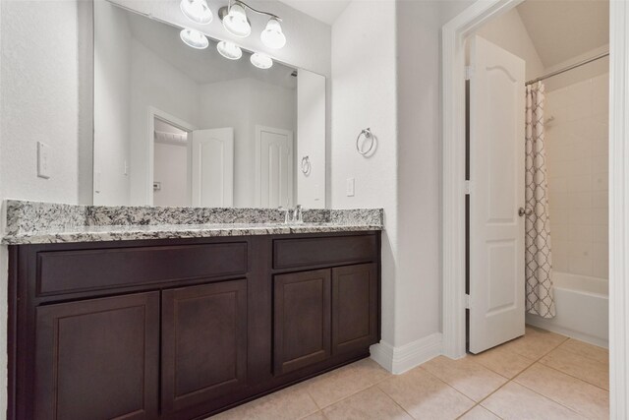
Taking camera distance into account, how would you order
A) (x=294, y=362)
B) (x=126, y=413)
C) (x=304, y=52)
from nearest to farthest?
(x=126, y=413), (x=294, y=362), (x=304, y=52)

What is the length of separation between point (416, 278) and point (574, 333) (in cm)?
134

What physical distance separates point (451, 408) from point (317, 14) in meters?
2.58

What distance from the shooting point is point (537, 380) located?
1.44 metres

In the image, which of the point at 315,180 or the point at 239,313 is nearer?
the point at 239,313

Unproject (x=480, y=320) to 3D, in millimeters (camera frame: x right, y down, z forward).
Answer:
(1070, 711, 1730)

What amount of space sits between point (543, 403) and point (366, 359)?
2.83 feet

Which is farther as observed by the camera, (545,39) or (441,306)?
(545,39)

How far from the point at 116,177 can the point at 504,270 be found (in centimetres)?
247

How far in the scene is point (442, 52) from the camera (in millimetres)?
1740

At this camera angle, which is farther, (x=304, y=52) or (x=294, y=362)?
(x=304, y=52)

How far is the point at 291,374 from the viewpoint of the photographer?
4.57ft

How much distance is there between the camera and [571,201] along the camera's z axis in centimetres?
248

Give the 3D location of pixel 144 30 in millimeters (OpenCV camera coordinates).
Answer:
(-939, -996, 1482)

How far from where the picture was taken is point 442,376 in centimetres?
149

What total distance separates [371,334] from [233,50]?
6.51 feet

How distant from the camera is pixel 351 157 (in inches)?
74.5

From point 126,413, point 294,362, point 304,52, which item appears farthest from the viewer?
point 304,52

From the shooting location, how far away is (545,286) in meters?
2.02

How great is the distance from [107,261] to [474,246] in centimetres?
191

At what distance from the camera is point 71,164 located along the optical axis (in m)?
1.21

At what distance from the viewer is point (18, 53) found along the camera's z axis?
0.87m

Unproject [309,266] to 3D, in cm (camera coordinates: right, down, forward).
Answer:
(-3, 29, 139)
